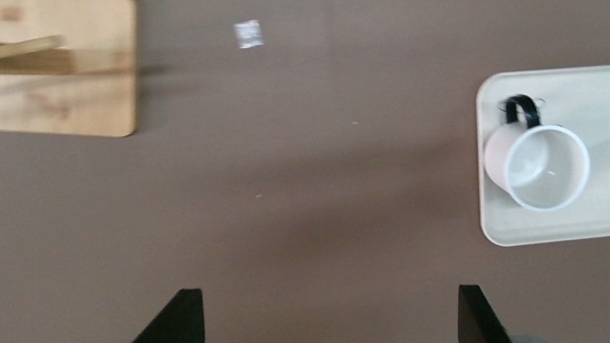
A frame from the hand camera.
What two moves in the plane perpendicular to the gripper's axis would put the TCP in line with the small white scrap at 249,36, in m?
0.121 meters to the left and 0.145 meters up.
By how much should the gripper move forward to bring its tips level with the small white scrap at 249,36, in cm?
35.7 centimeters.
